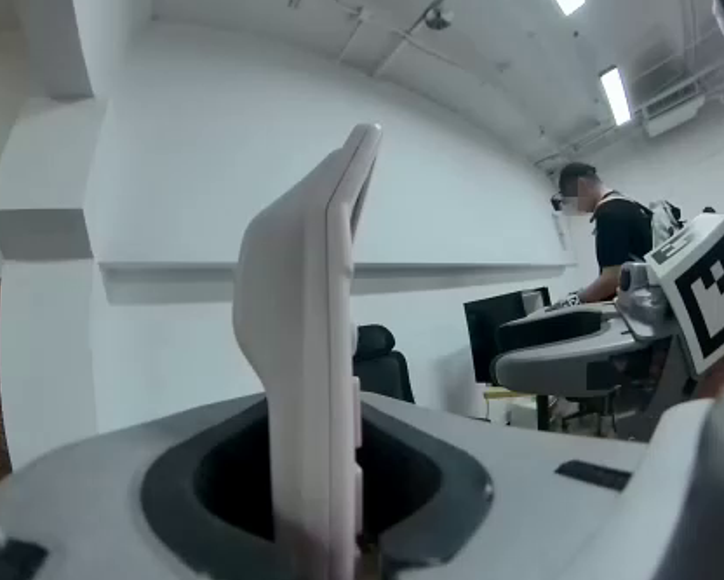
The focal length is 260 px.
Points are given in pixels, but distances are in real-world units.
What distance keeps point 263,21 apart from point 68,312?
6.862ft

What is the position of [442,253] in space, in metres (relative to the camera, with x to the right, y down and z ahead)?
(0.552, -0.240, 1.782)

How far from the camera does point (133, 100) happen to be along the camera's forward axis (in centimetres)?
76.5

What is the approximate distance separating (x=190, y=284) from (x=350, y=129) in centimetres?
136.1

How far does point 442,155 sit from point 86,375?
2674 millimetres

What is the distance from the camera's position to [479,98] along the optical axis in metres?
2.397

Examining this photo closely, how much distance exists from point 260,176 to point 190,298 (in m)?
0.661

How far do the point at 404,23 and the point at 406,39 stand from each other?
124mm

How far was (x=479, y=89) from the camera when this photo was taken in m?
2.276

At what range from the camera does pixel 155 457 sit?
0.178ft

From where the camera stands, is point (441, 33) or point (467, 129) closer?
point (441, 33)

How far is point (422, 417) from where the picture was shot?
0.092 m

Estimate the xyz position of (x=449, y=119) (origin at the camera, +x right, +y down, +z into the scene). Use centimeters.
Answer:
(98.5, -173.9, 242.9)

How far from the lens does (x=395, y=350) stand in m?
1.512

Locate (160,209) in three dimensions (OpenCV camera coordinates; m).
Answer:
(-0.797, -0.314, 0.827)

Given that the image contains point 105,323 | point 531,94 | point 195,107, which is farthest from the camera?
point 531,94

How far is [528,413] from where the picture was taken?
6.761 ft

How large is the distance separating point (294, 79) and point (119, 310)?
1.704 metres

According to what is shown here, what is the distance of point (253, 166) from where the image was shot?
1.101 meters

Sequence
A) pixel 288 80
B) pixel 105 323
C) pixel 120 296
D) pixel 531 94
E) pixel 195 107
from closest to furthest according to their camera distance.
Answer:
pixel 105 323 → pixel 120 296 → pixel 195 107 → pixel 288 80 → pixel 531 94

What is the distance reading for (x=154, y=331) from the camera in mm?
883

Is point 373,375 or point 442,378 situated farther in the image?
point 442,378

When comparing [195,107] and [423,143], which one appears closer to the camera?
[195,107]
